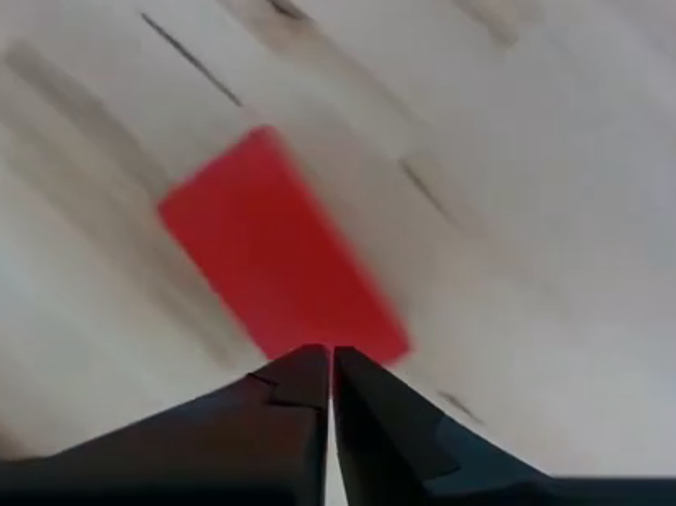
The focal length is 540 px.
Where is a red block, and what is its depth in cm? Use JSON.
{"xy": [250, 225], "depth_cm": 12.2}
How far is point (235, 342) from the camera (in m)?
0.143
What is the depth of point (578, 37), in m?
0.112
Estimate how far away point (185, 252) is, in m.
0.127
